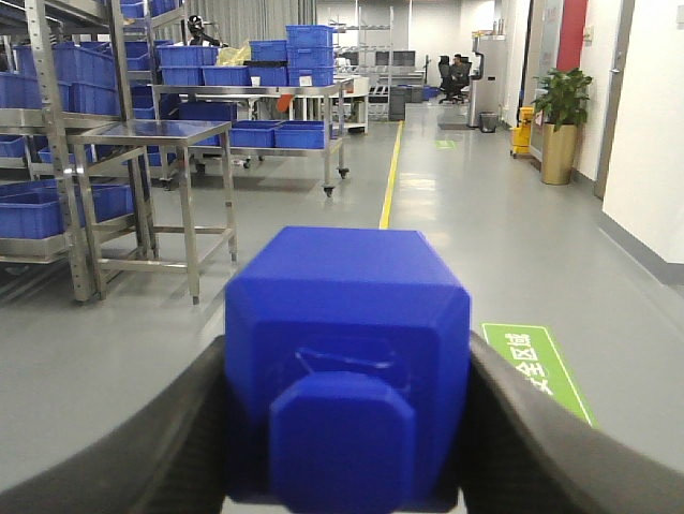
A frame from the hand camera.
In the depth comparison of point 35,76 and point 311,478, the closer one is point 311,478.
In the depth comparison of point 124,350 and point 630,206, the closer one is point 124,350.
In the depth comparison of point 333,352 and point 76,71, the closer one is point 333,352.
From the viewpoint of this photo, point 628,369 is 6.5 ft away.
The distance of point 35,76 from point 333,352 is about 8.6 ft.
